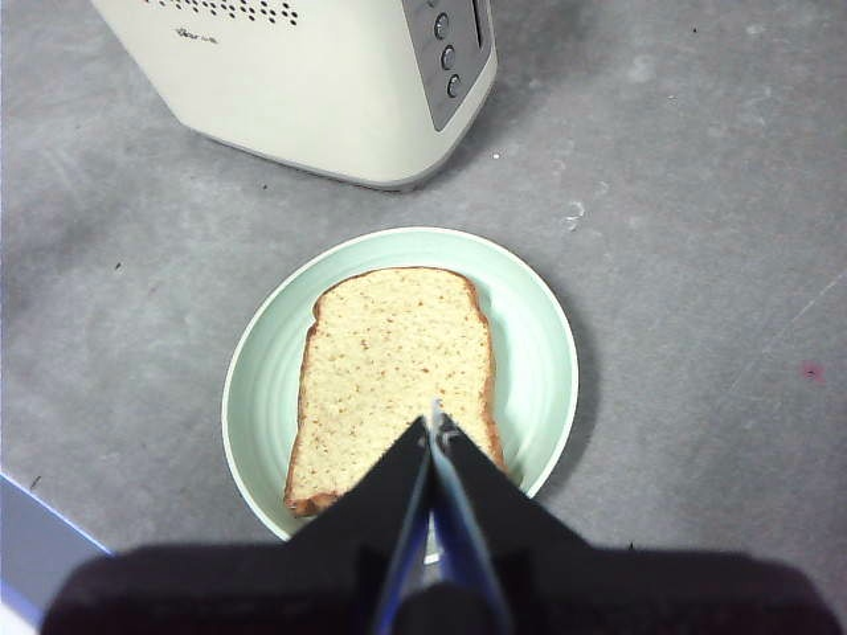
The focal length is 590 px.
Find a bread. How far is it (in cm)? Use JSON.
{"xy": [399, 340], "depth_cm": 34.4}
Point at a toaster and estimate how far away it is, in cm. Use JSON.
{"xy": [360, 91], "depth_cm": 33.5}
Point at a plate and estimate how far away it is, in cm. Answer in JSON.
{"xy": [531, 331], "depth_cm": 34.7}
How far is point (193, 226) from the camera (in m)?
0.452
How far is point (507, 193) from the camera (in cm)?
40.9
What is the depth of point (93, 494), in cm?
36.0
